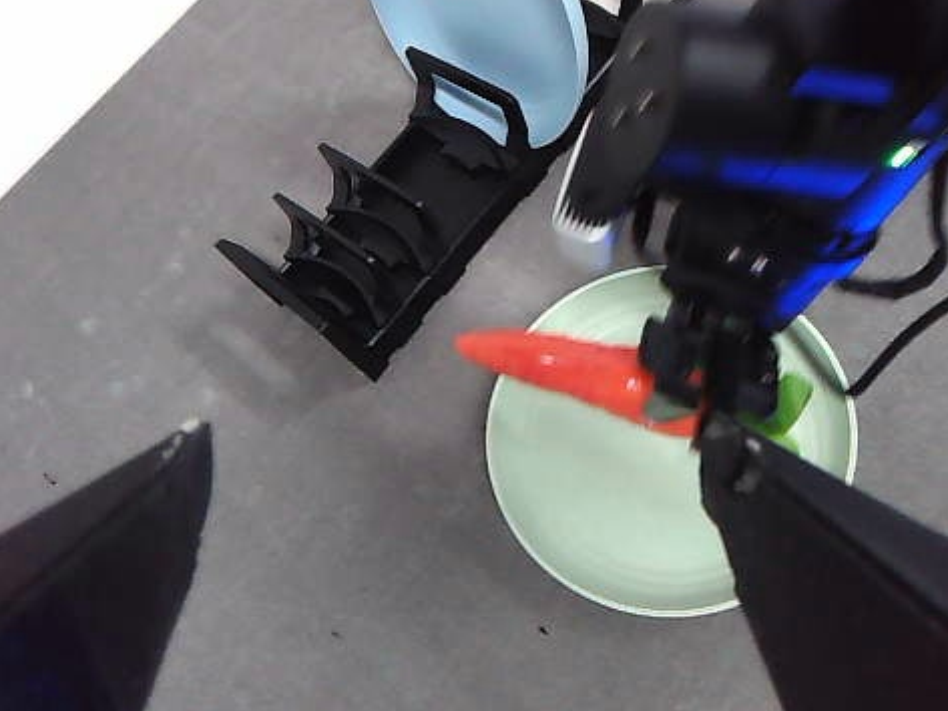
How far are the pincers' tips from the carrot at [575, 368]? A rough figure will do. Answer: 29 centimeters
Forward gap along the gripper's axis between gripper tips and the green plate at [605, 527]? A rough figure will do. Answer: 31 centimeters
What left-right and up-down translation of the end effector aligns it with the green plate at [605, 527], leaving depth alone? A rough figure will do. Answer: right: 8 centimeters / down: 25 centimeters
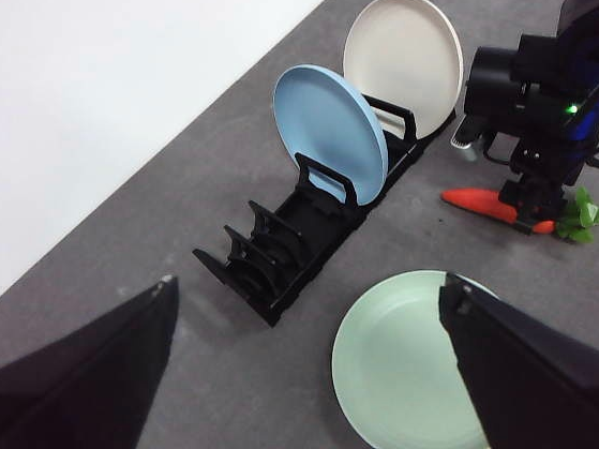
How far are the pincers' tips from the green plate at [415, 364]? A rough figure will do. Answer: 44 centimeters
